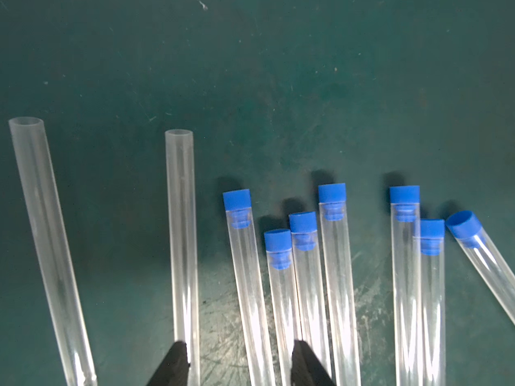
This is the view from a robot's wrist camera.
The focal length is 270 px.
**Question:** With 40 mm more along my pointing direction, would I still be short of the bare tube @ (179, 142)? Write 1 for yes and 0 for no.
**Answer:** 1

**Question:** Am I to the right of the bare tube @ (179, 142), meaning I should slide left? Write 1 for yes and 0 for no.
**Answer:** 1

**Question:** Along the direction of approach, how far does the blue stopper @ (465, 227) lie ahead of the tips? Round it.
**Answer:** 8 cm

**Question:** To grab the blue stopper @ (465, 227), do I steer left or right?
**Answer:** right

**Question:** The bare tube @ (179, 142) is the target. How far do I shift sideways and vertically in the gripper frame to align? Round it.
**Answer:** left: 3 cm / up: 5 cm

